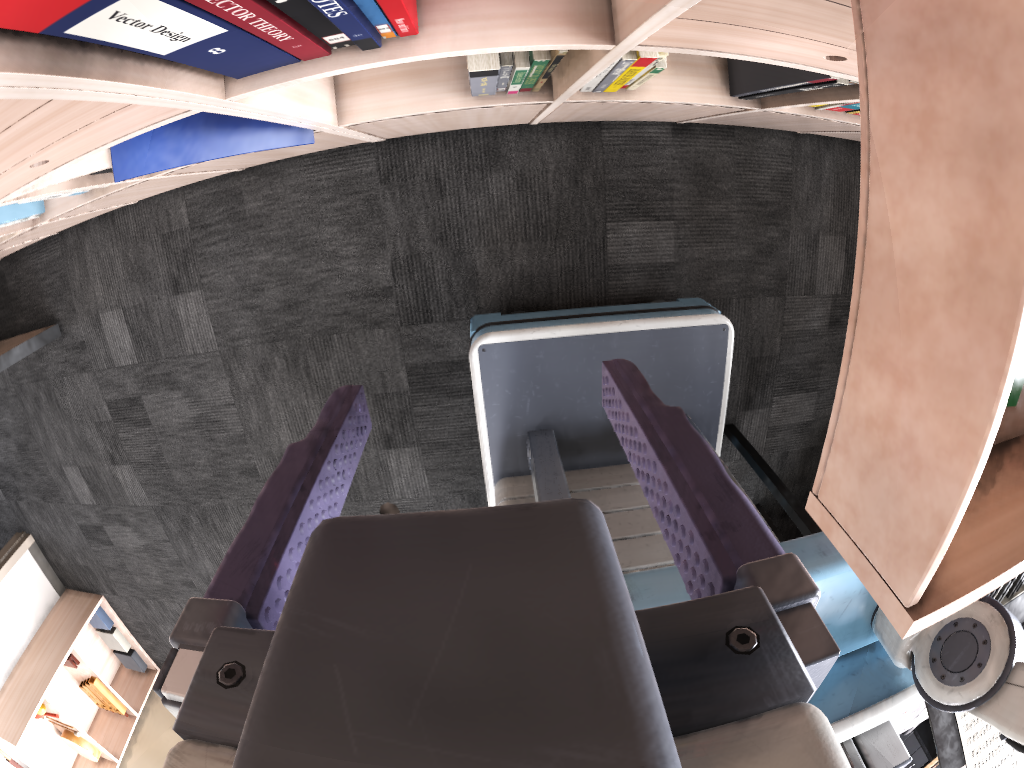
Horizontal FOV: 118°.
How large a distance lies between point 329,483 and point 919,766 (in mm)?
4104

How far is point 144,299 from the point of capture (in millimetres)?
1062

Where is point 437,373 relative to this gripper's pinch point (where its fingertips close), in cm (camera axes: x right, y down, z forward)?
(-17.3, -2.9, 103.6)

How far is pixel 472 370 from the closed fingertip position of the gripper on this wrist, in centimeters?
80.7

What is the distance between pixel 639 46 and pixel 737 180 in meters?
0.878

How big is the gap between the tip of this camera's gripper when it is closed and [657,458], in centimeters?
7.3

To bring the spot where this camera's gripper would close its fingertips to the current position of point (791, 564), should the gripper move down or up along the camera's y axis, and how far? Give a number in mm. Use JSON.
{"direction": "down", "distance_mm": 28}

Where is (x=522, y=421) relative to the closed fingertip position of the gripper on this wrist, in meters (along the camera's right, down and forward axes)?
(0.031, 0.074, 0.853)

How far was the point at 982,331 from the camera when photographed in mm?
90

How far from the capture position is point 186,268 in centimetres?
104.2

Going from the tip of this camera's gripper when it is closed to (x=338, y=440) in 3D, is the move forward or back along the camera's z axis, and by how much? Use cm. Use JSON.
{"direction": "back", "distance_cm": 3.6}

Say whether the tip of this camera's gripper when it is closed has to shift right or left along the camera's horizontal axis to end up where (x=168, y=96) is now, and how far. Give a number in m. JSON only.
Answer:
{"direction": "left", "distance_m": 0.229}

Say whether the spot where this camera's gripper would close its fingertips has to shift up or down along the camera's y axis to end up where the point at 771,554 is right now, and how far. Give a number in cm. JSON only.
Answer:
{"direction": "down", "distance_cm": 2.7}

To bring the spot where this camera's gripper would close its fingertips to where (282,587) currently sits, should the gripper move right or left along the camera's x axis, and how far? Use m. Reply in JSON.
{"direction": "left", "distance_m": 0.035}

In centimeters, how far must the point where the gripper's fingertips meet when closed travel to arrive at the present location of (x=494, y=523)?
12.2

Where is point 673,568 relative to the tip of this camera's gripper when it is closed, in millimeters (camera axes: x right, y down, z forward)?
(135, 140, 186)

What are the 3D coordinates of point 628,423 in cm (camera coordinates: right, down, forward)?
(3.3, 1.1, 13.6)

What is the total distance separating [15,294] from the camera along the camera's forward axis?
996mm

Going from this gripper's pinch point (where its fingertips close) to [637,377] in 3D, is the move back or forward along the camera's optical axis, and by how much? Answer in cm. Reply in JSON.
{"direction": "back", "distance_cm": 1.8}

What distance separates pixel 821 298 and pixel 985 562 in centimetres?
128.2
